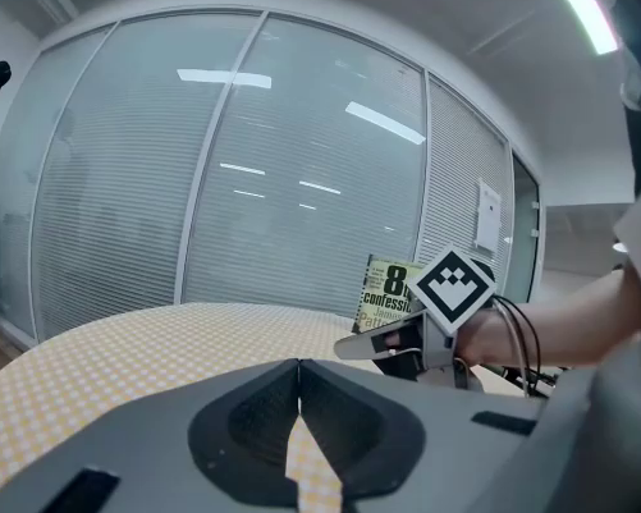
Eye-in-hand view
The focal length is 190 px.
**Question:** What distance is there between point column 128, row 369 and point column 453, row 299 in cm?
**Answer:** About 42.4 centimeters

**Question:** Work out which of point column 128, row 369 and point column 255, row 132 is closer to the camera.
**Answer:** Point column 128, row 369

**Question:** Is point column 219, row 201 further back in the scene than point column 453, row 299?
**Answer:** Yep

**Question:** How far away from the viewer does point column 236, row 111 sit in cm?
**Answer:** About 70.8 centimeters

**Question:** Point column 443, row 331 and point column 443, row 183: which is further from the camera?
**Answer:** Point column 443, row 183

